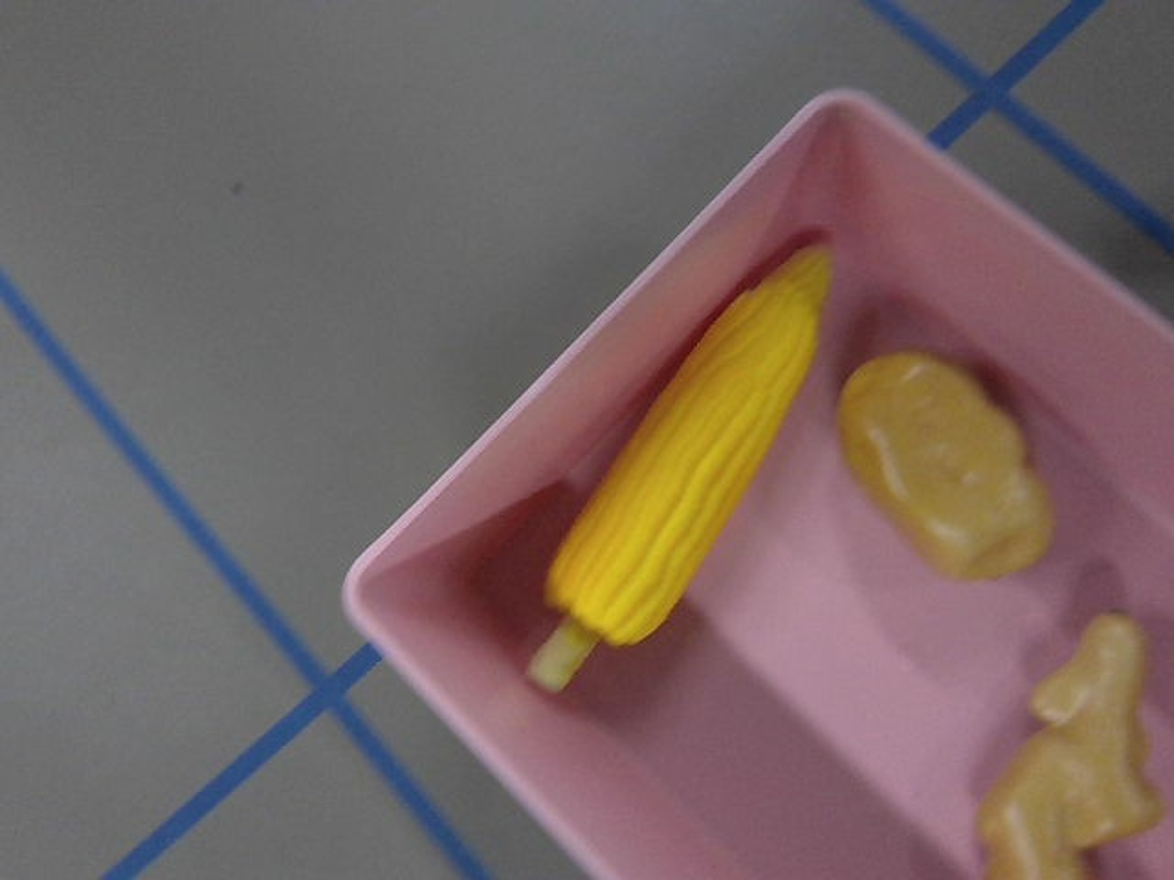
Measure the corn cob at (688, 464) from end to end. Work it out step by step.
True size ≈ 20.8 cm
Edge pixels: (546, 686), (827, 249)
Size in the image = √((827 − 546)² + (686 − 249)²) = 520 px
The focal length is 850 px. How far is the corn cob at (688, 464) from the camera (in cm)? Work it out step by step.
Depth = focal length × true size ÷ size in the image = 850 × 20.8 ÷ 520 = 34.0 cm
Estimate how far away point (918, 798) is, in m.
0.337
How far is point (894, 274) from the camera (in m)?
0.357
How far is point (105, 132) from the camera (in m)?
0.435
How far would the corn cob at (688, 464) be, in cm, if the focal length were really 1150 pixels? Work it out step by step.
Depth = focal length × true size ÷ size in the image = 1150 × 20.8 ÷ 520 = 46.0 cm
